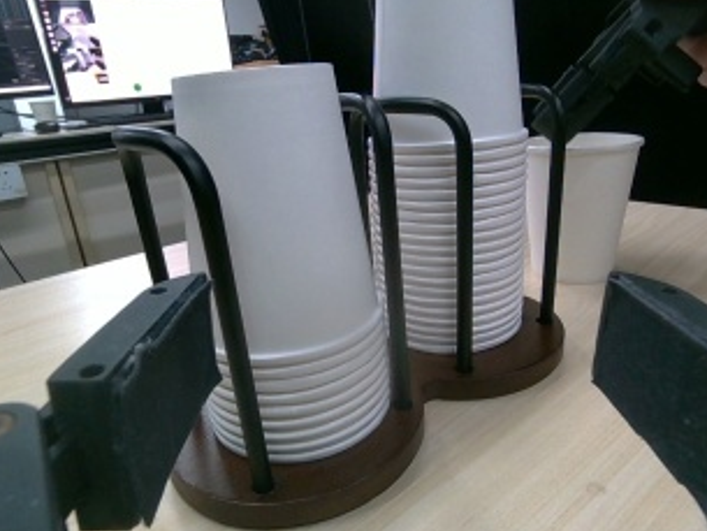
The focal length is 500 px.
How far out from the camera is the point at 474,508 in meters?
0.17

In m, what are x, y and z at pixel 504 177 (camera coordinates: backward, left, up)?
(-0.217, -0.065, 0.038)

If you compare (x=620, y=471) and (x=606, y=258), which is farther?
(x=606, y=258)

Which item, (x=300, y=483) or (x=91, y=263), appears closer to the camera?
(x=300, y=483)

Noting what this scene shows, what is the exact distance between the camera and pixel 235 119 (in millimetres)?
149

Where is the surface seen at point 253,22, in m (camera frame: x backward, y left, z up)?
(-2.738, 0.543, 1.323)

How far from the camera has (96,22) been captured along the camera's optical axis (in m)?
1.62

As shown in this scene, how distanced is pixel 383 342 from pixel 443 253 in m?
0.05

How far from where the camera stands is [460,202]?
0.20m

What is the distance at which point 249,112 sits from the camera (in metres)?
0.15

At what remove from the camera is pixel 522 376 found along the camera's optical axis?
0.22 m

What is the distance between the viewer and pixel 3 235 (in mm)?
1343

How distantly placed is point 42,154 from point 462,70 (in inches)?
52.76

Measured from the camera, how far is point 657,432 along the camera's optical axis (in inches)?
3.01

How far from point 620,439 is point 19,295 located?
43.9cm

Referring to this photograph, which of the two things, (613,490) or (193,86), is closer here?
(193,86)

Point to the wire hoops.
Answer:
(212, 239)

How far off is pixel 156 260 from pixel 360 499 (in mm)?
113
